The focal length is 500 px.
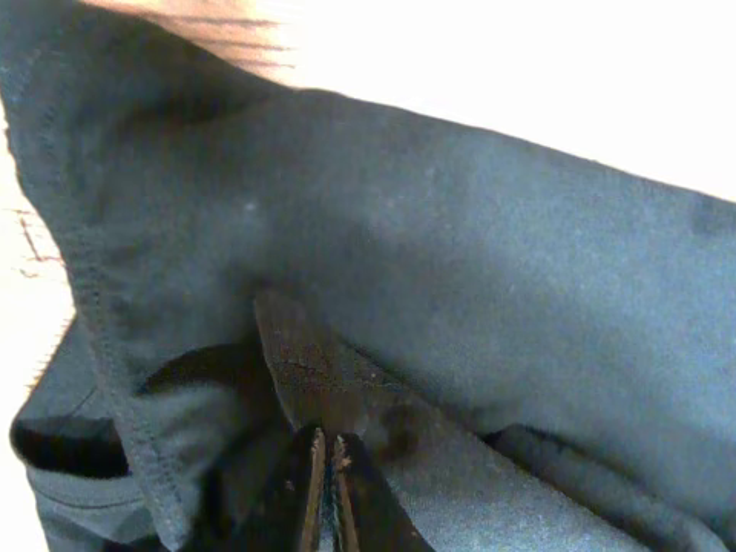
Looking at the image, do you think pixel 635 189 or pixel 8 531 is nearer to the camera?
pixel 635 189

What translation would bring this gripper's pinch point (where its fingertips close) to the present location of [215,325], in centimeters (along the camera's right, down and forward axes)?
(-3.8, -1.9, 5.4)

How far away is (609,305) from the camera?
6.87 inches

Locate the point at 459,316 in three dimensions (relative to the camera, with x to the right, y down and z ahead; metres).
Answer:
(0.029, 0.013, 0.164)

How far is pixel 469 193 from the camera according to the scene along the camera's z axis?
0.498 feet

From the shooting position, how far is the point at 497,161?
0.498 ft

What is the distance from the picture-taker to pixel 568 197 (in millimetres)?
160

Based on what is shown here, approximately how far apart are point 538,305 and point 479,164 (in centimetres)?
5.2

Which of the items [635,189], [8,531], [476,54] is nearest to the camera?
[476,54]

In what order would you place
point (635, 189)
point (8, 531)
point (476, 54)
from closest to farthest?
point (476, 54)
point (635, 189)
point (8, 531)

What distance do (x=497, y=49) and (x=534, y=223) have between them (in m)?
0.052

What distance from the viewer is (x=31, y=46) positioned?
118 mm

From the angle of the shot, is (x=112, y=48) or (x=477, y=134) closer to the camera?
(x=112, y=48)

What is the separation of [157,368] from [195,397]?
1.5 centimetres

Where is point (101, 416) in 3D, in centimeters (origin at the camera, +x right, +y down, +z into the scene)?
(-9.6, 5.0, 17.1)

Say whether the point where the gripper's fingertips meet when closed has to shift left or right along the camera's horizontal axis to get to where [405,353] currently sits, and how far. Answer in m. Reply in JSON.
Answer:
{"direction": "right", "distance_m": 0.020}

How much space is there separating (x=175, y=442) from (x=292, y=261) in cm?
6.8

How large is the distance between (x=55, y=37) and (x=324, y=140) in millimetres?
72

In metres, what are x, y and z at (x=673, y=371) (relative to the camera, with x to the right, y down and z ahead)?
(0.114, 0.036, 0.193)

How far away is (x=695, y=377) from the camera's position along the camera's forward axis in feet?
0.645

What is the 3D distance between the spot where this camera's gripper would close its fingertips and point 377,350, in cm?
7.1

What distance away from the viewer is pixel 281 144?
13.5 cm

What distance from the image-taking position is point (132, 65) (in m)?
0.122

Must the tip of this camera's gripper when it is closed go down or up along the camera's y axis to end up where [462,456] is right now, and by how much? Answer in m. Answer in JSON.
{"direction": "down", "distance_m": 0.023}

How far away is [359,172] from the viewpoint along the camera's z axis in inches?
5.58

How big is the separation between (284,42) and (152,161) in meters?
0.048

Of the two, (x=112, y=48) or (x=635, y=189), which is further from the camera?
(x=635, y=189)
